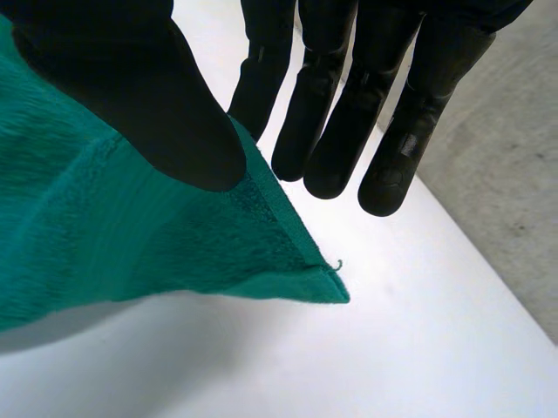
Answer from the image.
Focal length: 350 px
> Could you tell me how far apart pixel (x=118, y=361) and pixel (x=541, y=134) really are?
about 25.5 inches
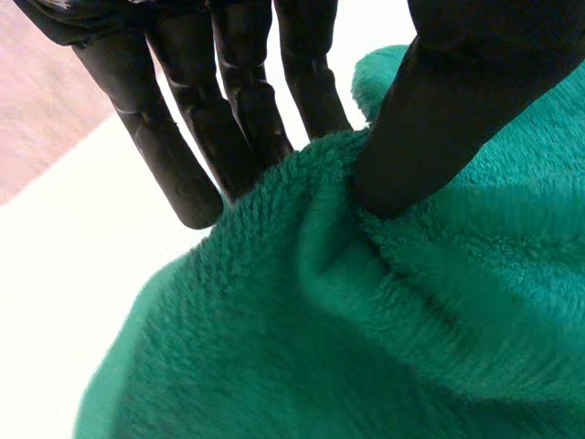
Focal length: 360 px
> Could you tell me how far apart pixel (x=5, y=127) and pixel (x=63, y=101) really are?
about 3.5 inches
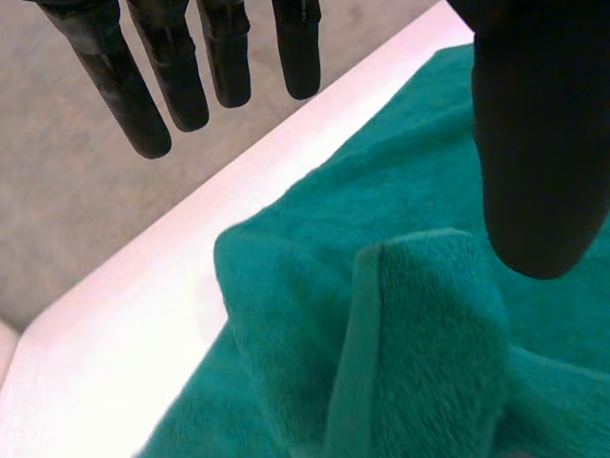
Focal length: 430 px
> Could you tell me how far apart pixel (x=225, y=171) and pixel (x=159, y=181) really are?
about 4.4 inches
